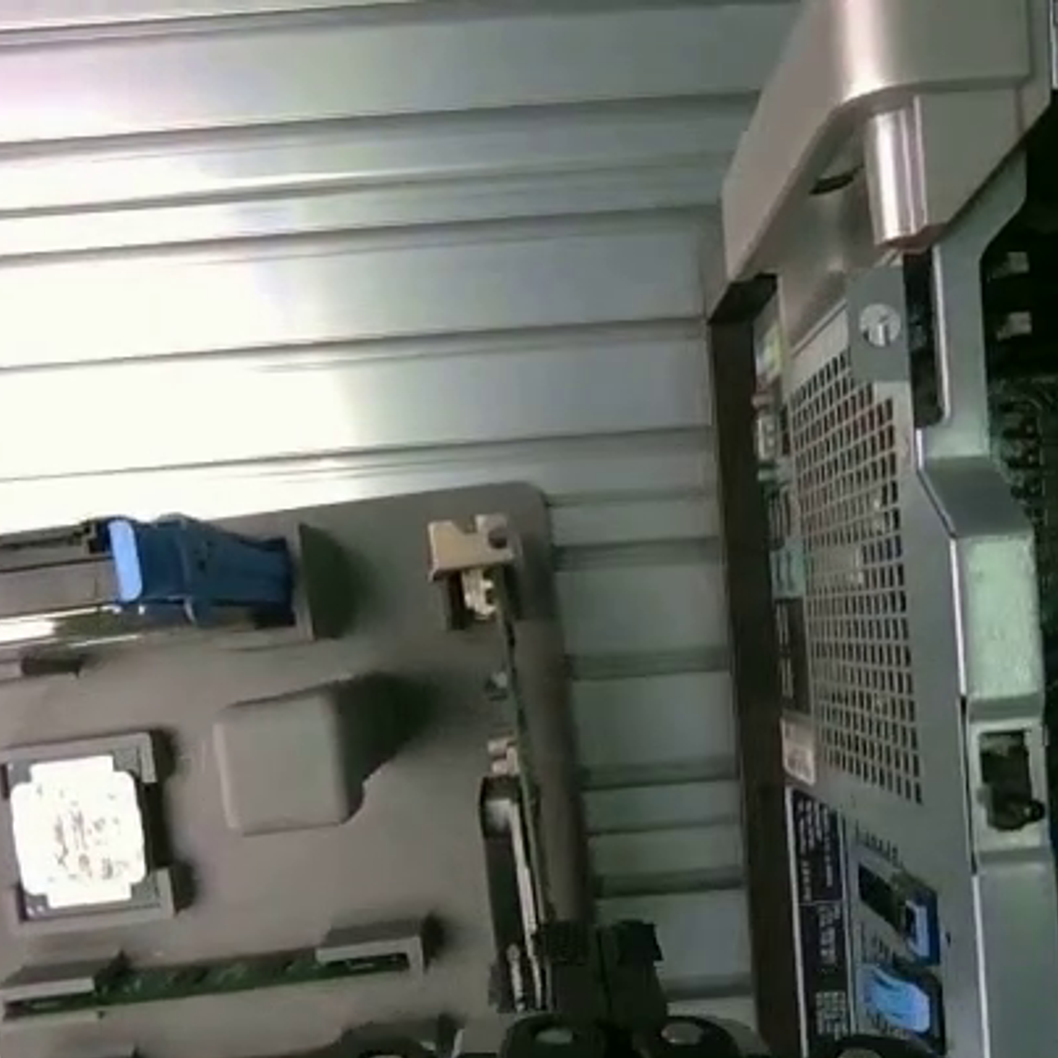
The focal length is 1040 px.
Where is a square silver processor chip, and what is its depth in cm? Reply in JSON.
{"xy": [80, 828], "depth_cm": 35.0}
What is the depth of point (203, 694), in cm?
36.2
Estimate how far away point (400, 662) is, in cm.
36.4
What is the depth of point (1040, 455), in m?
0.356
